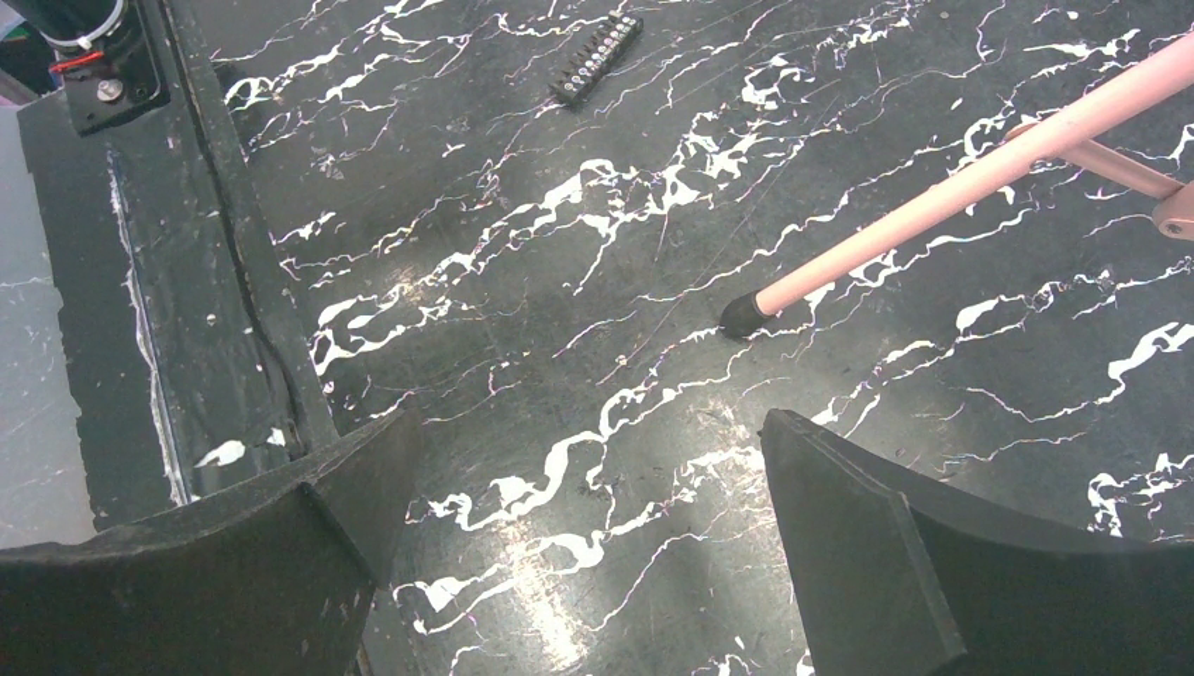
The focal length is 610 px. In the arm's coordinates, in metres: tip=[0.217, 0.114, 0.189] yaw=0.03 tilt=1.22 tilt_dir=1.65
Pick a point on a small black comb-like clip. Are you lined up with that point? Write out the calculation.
Small black comb-like clip: pixel (611, 38)
Where the gripper would land if lowered straight down: (631, 495)
Offset right in the picture ~ -0.004 m
Offset up in the picture ~ 0.290 m
Picture right, in the arm's axes = (cos(yaw), sin(yaw)) = (cos(0.03), sin(0.03)) = (1.000, 0.030)
Picture up, in the arm's axes = (-sin(yaw), cos(yaw)) = (-0.030, 1.000)
Move = offset right * picture right + offset up * picture up = -0.004 * (1.000, 0.030) + 0.290 * (-0.030, 1.000) = (-0.013, 0.290) m
Goal = tip + move = (0.217, 0.114) + (-0.013, 0.290) = (0.204, 0.404) m
Distance to move = sqrt((-0.013)**2 + 0.290**2) = 0.290 m
Lined up (within 0.02 m)? 0.290 >= 0.02, so no
